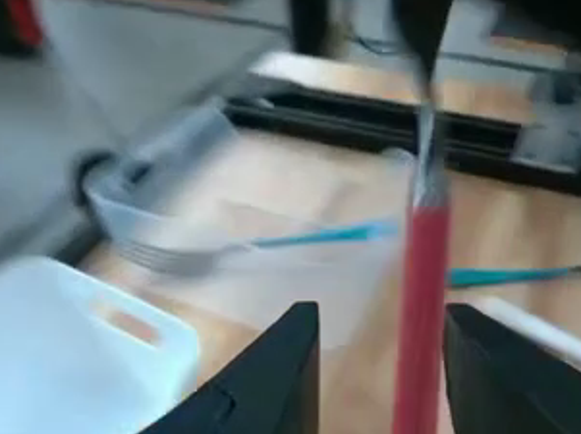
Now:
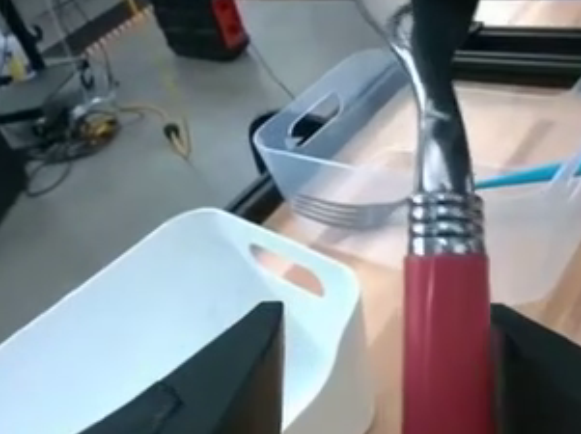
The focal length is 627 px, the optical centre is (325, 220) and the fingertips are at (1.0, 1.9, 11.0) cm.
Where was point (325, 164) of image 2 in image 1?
[157, 215]
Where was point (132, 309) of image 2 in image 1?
out of view
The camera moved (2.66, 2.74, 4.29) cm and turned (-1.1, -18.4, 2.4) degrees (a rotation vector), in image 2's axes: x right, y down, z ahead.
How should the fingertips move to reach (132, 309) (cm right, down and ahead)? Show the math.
Match in image 1: out of view, so can't triangulate
Depth by eye ≈ 32.8 cm
Right of the camera = (x - centre x) × depth / focal length = (132 - 325) × 32.8 / 627 = -10.1 cm
Down from the camera = (y - centre y) × depth / focal length = (309 - 220) × 32.8 / 627 = 4.7 cm
From the fingertips = (right, down, depth) - fingertips = (-10.1, 4.7, 32.8) - (1.0, 1.9, 11.0) = (-11.1, 2.8, 21.8) cm
If I closed now, would that point be between the fingertips? no
